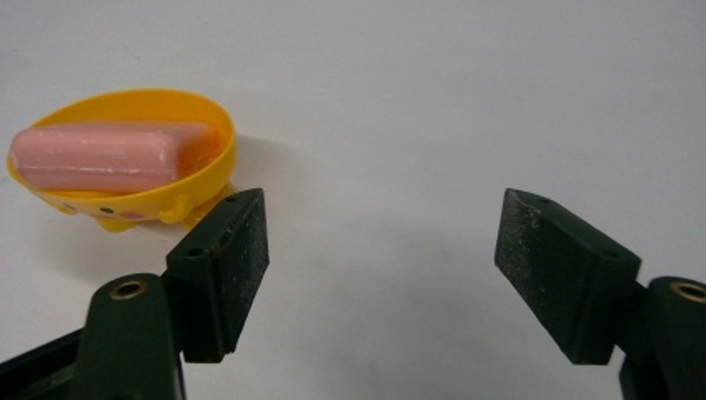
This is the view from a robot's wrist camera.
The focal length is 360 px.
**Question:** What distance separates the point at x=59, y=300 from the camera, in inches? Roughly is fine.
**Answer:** Roughly 8 in

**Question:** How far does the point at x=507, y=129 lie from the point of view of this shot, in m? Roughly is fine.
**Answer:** Roughly 0.22 m

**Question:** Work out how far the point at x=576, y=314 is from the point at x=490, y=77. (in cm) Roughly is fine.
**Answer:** Roughly 22 cm

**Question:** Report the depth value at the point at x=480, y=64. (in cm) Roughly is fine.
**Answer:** Roughly 26 cm

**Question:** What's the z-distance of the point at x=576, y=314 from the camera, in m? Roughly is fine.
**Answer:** Roughly 0.07 m

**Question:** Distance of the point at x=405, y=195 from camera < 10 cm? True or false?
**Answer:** False

